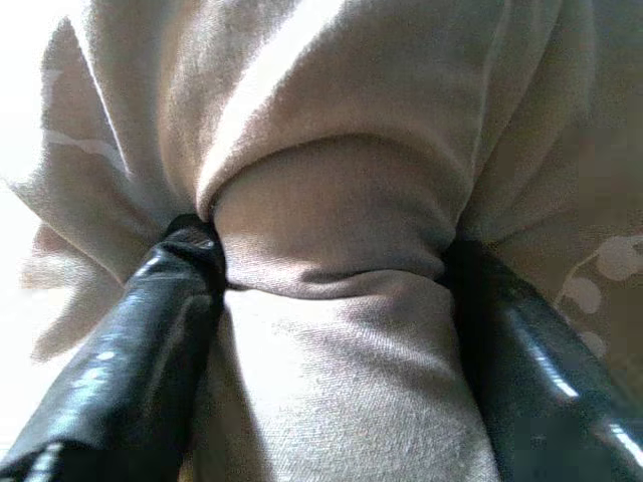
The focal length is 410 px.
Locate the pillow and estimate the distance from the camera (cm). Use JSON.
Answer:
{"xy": [332, 302], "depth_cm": 6.7}

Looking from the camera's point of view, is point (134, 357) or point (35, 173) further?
point (35, 173)

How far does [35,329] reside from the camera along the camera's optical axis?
0.095 meters

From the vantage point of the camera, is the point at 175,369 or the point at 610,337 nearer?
the point at 175,369

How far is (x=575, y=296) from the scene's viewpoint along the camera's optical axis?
0.314ft

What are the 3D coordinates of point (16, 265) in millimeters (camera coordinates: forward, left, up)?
(99, 75, -6)

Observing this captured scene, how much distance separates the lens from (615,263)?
0.092m

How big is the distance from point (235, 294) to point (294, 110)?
36 millimetres

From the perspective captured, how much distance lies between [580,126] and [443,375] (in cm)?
6.1

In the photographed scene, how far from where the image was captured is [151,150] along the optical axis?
78 mm

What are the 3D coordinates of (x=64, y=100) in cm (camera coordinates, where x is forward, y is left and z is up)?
(7.9, 5.0, 2.8)

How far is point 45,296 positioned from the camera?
0.097 m

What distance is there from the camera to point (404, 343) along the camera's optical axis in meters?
0.064

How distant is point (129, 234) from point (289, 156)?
4.6cm

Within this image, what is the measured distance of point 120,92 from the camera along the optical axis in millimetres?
72

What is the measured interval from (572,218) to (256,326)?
0.075 m

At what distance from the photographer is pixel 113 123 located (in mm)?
75
